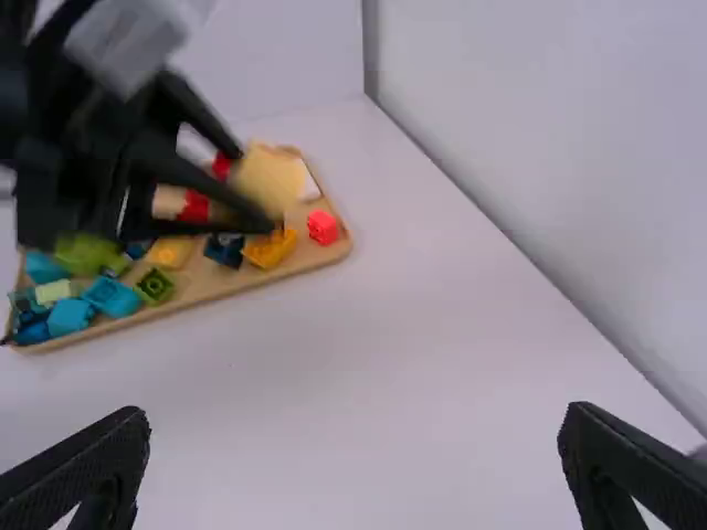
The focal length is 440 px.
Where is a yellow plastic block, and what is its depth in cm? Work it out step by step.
Position in the image: (268, 251)
Opposite edges: (246, 258), (295, 243)
Span in the image = √((295 - 246)² + (258 - 243)²) = 51 px
Real span ≈ 6.0 cm
Distance from the camera = focal length · real span / span in the image = 440 · 6.0 / 51 = 51.8 cm
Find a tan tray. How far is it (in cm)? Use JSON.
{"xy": [204, 281], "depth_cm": 49.5}
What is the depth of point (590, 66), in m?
0.38
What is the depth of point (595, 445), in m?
0.08
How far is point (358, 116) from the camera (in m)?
0.76
